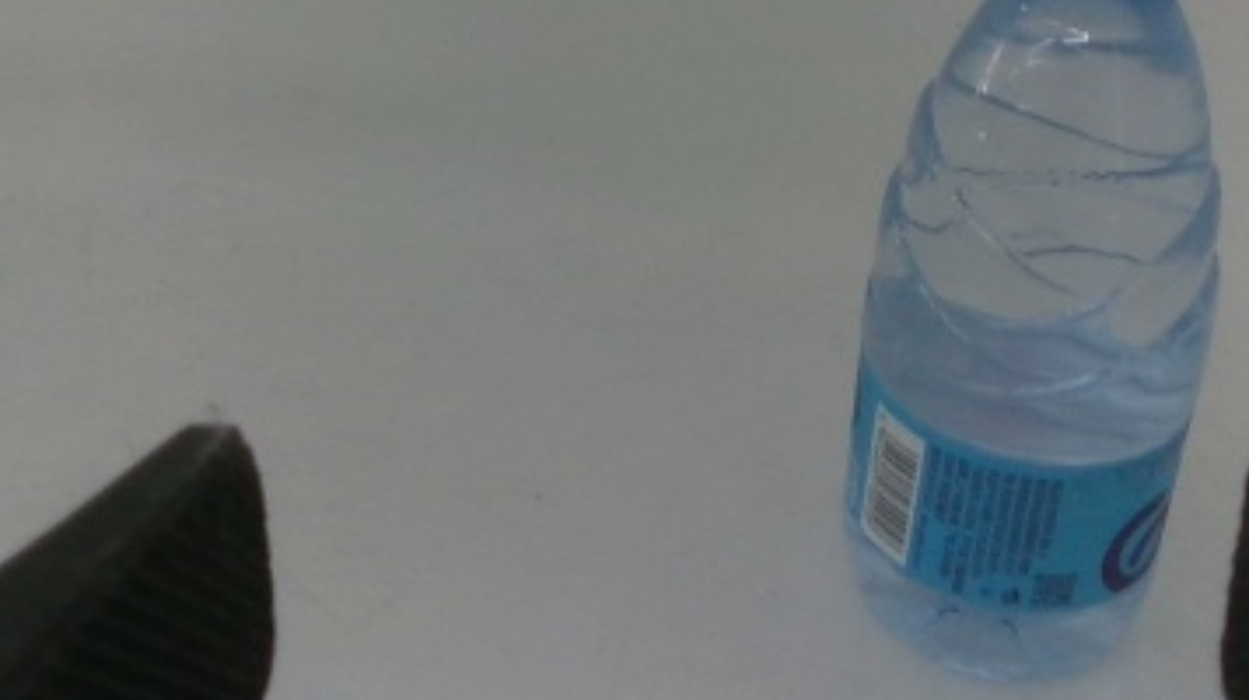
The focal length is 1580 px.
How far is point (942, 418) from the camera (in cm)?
28.3
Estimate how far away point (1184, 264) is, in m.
0.27
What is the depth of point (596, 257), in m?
0.44
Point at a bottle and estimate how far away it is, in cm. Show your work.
Pixel: (1044, 274)
Edge pixels: (878, 231), (1215, 292)
Size in the image = √((1215 - 878)² + (292 - 231)²) = 342 px
Physical size ≈ 6.0 cm
Depth = focal length · physical size / size in the image = 1580 · 6.0 / 342 = 27.7 cm
